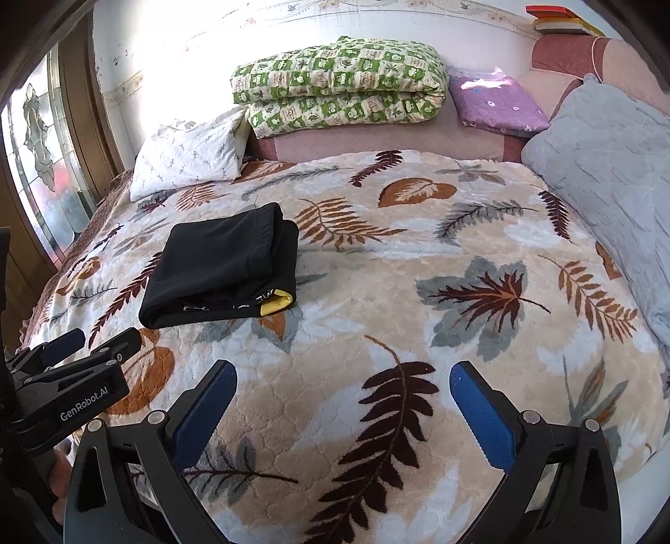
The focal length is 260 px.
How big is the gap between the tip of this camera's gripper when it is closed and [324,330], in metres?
0.107

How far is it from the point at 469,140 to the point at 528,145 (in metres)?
0.166

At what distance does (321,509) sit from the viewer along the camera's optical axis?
0.127 metres

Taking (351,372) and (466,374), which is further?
(351,372)

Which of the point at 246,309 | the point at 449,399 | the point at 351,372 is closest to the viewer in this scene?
the point at 449,399

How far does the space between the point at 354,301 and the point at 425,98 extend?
48.2 centimetres

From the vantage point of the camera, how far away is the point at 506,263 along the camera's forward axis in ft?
0.906

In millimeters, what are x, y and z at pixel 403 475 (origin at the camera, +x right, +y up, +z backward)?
(42, -129, -139)

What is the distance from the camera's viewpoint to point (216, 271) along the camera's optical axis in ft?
0.737

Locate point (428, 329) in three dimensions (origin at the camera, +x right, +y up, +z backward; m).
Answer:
(0.078, -0.038, -0.224)

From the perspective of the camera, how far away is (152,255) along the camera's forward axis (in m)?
0.354

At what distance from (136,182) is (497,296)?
0.881 metres

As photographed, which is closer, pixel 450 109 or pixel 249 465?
pixel 249 465

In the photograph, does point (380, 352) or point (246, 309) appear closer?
point (380, 352)

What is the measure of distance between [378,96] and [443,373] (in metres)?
0.560

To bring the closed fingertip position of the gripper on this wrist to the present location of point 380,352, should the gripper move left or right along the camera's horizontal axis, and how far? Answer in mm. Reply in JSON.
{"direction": "right", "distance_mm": 32}

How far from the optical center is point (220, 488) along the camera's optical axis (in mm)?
134

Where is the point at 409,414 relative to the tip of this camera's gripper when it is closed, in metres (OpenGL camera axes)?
(0.048, -0.057, -0.041)

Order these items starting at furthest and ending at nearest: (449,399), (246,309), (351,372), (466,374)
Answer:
(246,309) → (351,372) → (449,399) → (466,374)

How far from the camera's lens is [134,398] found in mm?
178

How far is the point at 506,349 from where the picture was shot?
192 millimetres

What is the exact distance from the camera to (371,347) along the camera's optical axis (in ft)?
0.714

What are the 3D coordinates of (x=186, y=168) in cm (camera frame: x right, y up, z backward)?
(-39.6, 30.4, -52.1)

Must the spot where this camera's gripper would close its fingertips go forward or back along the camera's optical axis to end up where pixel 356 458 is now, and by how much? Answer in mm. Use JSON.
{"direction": "forward", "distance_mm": 23}

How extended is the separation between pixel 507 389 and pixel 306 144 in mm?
660

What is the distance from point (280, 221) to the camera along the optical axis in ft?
0.875

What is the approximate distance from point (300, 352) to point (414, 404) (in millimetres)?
106
